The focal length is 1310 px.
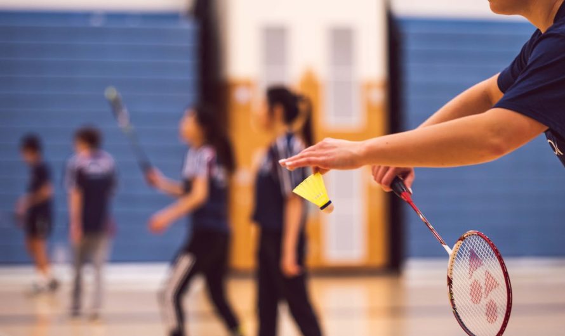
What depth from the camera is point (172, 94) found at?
62.8 feet

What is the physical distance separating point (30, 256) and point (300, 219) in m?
11.0

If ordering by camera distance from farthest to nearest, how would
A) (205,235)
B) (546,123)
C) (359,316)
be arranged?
(359,316) → (205,235) → (546,123)

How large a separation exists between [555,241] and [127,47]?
7.11 metres

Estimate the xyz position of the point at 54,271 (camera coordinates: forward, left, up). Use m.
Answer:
(18.49, 3.21, -1.45)

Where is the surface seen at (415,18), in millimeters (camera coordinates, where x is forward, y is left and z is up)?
(20011, -2026, 2287)

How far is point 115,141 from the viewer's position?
19.0m

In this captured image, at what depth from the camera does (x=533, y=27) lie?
19.9 meters

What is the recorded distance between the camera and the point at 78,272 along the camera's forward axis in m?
12.9

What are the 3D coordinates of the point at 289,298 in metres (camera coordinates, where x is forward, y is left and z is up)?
(7.70, -0.04, -0.76)

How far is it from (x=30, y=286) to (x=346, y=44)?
594 centimetres

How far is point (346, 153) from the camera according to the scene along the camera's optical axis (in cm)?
315

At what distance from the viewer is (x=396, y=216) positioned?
2007cm

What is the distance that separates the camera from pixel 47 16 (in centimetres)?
1876

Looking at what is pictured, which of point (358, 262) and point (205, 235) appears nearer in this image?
point (205, 235)

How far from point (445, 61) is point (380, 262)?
3.20 meters

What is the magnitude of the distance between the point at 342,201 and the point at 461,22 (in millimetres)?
3322

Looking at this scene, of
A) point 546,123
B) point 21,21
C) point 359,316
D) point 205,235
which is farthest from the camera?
point 21,21

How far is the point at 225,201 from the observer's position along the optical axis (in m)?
9.83

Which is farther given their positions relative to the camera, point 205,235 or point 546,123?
point 205,235

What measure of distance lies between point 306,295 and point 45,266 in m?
9.82

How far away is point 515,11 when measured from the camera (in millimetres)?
3480

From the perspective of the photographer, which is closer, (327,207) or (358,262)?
(327,207)
